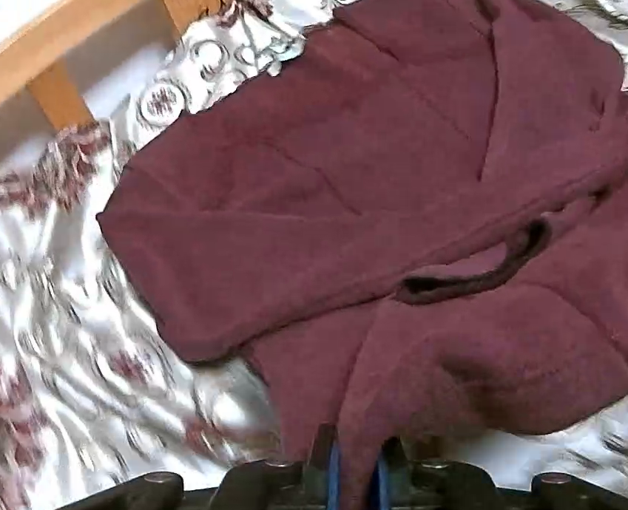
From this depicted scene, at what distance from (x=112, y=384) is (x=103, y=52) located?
16.50 inches

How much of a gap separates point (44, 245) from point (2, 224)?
84 mm

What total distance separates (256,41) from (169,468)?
43.0 cm

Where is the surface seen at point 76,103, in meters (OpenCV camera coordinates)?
(-0.266, -0.172, 0.565)

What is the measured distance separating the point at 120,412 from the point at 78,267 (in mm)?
156

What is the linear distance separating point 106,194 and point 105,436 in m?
0.245

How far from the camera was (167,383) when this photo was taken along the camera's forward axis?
349mm

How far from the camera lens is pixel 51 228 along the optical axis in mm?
446

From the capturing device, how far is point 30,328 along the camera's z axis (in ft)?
1.258

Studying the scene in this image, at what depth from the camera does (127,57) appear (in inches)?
24.23

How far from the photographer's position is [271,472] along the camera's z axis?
10.0cm

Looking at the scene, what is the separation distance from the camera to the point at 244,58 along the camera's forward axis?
0.557 m

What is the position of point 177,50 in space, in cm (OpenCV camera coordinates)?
(-16.2, -24.0, 60.6)

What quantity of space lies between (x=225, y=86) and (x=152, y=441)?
0.360 m

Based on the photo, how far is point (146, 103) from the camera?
567 mm

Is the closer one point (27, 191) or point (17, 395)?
point (17, 395)

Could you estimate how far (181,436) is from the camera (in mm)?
321

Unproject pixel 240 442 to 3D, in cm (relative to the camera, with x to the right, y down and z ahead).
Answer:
(-4.4, 10.9, 31.0)

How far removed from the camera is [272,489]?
0.319ft
